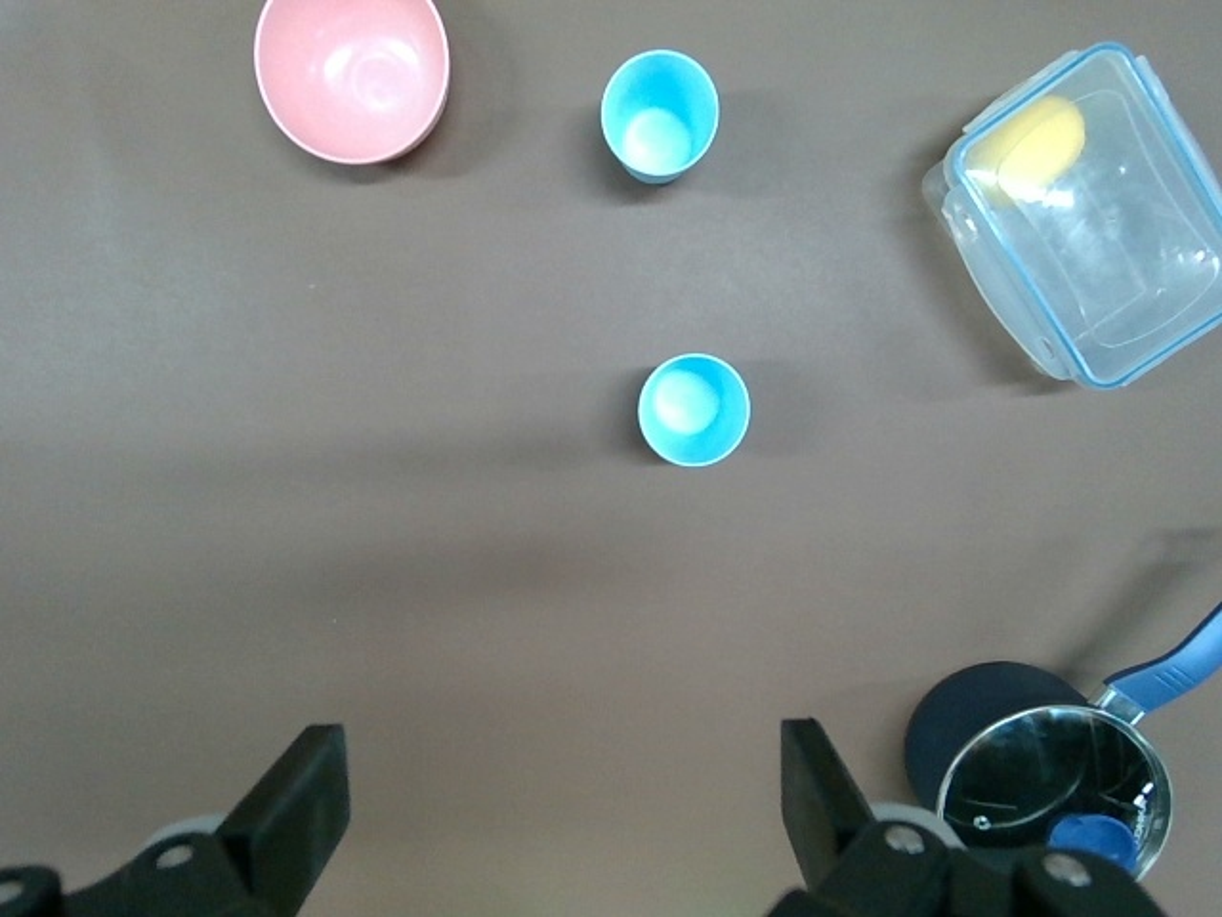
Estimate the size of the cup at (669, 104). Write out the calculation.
True size ≈ 8.3 cm
Edge pixels: (611, 150), (708, 75)
Size in pixels = √((708 - 611)² + (150 - 75)²) = 123 px
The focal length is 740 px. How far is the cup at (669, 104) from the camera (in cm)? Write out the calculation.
Depth = focal length · true size / size in pixels = 740 · 8.3 / 123 = 49.9 cm
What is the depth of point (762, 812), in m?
0.659
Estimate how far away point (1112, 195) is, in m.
0.525
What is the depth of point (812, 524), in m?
0.616
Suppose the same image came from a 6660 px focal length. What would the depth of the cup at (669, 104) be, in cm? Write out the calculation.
Depth = focal length · true size / size in pixels = 6660 · 8.3 / 123 = 449.4 cm
